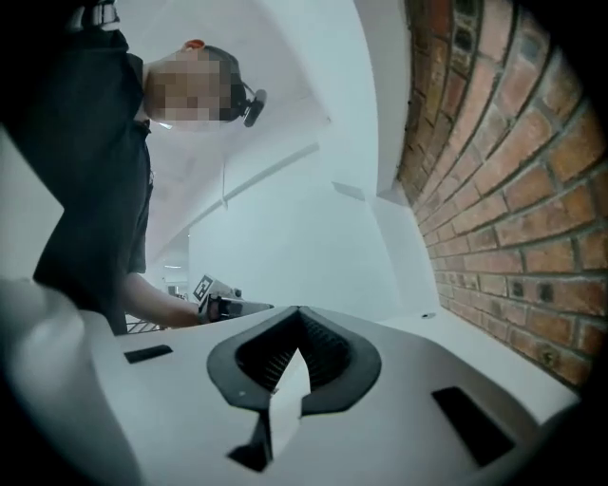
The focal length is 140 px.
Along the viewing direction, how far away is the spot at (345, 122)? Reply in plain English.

The depth is 0.64 metres.

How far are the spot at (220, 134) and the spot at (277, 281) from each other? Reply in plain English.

Looks like 2.57 metres.

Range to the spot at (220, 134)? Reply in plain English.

Close to 1.93 metres.

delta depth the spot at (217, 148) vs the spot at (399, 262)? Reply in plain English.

Just about 1.30 metres.

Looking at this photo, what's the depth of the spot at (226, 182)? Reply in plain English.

Estimated at 1.63 metres.

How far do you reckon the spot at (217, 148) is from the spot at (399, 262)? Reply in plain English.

Straight line: 2.83 metres.

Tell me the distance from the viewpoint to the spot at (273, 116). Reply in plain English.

It's roughly 1.48 metres from the lens.

